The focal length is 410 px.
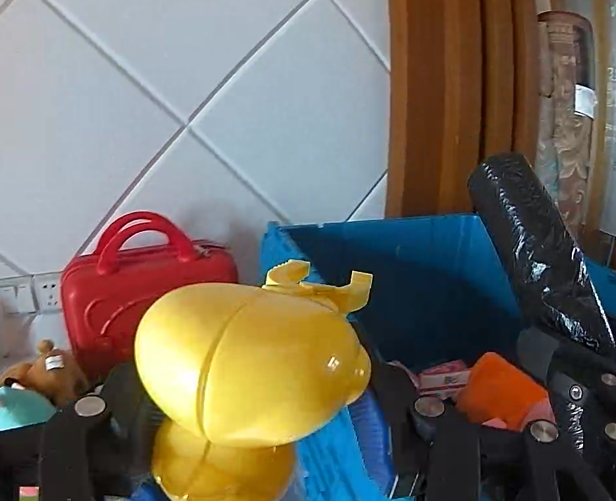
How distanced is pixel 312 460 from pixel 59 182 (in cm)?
61.1

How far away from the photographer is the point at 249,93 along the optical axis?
73.2cm

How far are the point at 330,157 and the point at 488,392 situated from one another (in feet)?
1.967

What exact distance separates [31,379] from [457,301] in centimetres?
72.1

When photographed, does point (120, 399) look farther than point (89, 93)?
No

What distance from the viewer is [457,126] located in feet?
2.687

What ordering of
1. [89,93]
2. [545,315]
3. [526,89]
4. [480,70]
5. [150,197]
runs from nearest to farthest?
1. [545,315]
2. [89,93]
3. [150,197]
4. [480,70]
5. [526,89]

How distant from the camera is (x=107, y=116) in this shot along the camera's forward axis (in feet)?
2.039

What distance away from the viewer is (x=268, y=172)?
80.7 cm

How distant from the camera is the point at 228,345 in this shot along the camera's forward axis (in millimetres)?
78

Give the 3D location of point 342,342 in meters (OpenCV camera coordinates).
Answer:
(0.008, 0.020, 0.088)

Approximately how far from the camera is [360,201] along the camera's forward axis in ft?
3.072

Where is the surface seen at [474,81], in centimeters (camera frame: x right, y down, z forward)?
(38.6, -36.8, 79.8)

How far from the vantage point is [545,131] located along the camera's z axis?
1032mm

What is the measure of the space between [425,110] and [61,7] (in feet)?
2.451

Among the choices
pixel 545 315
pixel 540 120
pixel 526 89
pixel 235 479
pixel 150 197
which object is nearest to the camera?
pixel 235 479

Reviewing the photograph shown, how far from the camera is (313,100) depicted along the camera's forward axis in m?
0.800

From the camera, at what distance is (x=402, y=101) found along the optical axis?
789 millimetres

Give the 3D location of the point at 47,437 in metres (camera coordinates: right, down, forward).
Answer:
(-0.051, 0.039, 0.063)

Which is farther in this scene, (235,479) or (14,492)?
(235,479)

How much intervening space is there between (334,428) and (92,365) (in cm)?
44.0

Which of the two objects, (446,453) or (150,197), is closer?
(446,453)
